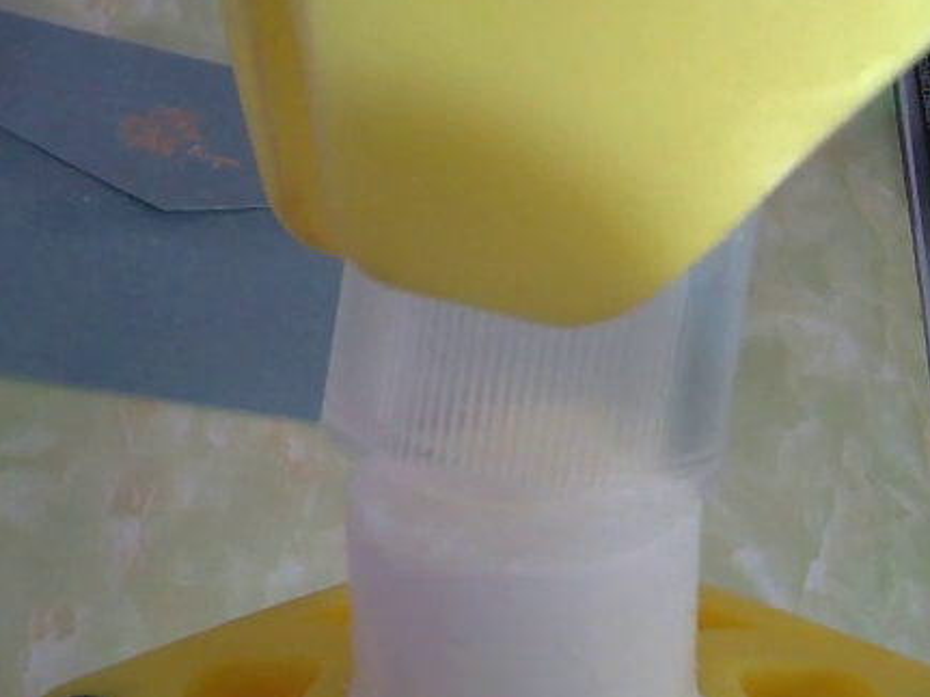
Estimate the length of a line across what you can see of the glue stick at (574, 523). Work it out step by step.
True size ≈ 2.3 cm
Endpoints: (348, 523), (700, 523)
Apparent size = 700 − 348 = 352 px
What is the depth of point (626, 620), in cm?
5.1
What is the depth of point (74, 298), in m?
0.22
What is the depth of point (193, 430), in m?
0.22
